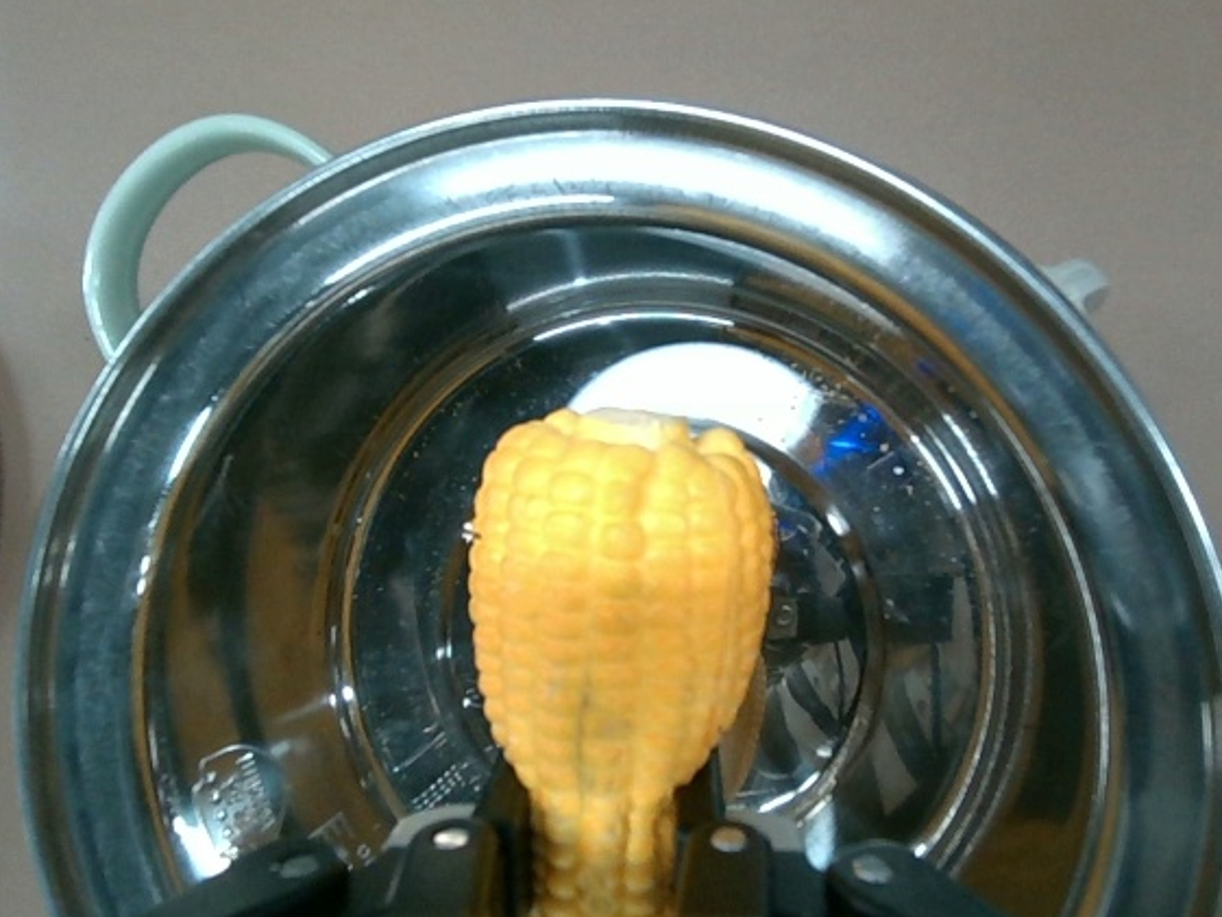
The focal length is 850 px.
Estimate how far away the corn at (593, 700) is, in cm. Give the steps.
True span ≈ 4.3 cm
Opposite edges: (484, 700), (743, 700)
Span in pixels = 743 − 484 = 259 px
Depth = focal length × true span / span in pixels = 850 × 4.3 / 259 = 14.1 cm
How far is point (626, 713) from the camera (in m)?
0.133
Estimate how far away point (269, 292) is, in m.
0.168
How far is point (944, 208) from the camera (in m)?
0.142
